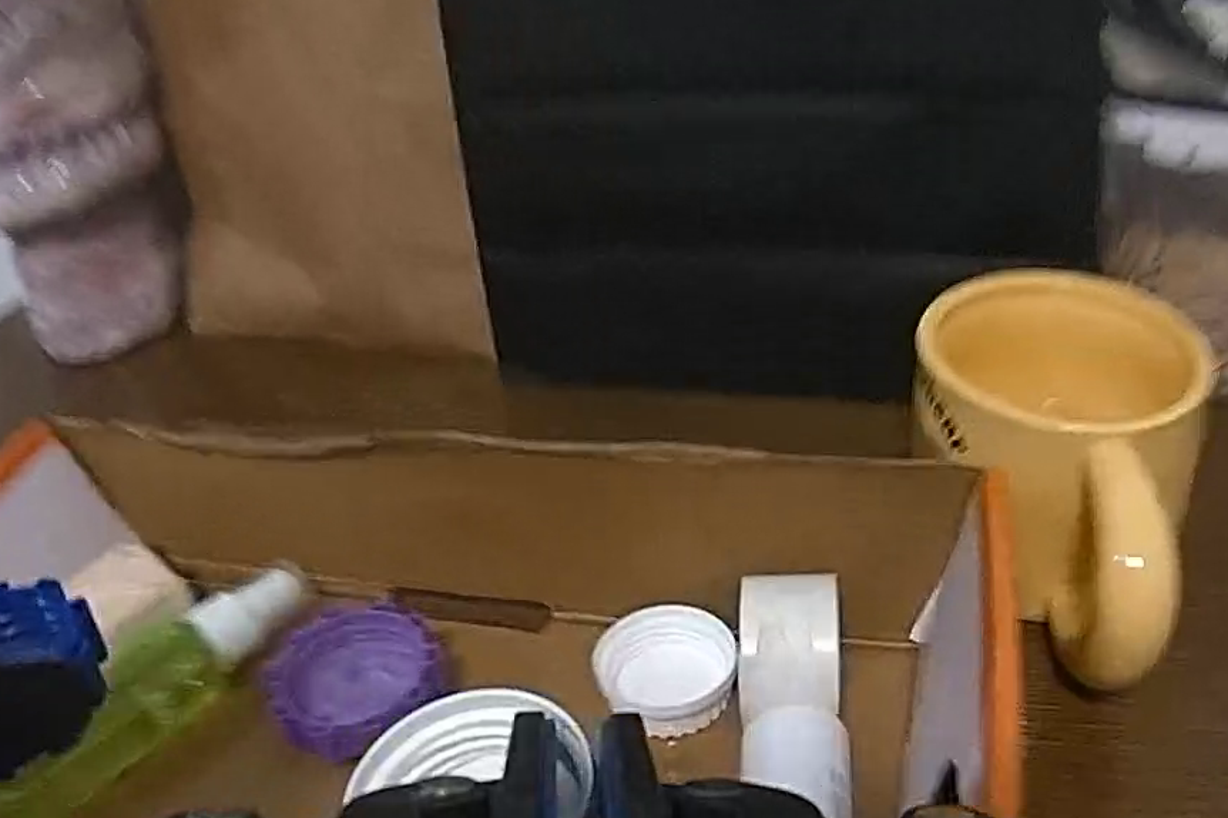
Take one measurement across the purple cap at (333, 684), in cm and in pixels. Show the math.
Actual size ≈ 5.4 cm
Opposite edges: (278, 726), (420, 621)
Size in the image = √((420 − 278)² + (726 − 621)²) = 177 px
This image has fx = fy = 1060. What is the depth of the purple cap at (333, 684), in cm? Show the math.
Distance from the camera = focal length × actual size ÷ size in the image = 1060 × 5.4 ÷ 177 = 32.3 cm
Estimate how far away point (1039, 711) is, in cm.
28.5
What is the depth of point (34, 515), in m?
0.353
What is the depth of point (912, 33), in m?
0.338
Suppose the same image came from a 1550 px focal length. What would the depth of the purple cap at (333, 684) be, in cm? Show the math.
Distance from the camera = focal length × actual size ÷ size in the image = 1550 × 5.4 ÷ 177 = 47.3 cm
